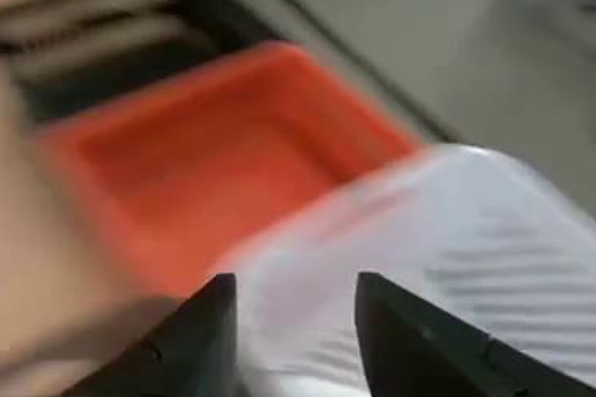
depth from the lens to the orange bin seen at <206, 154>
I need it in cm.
About 29.8 cm.
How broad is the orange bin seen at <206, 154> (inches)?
About 3.6 in.
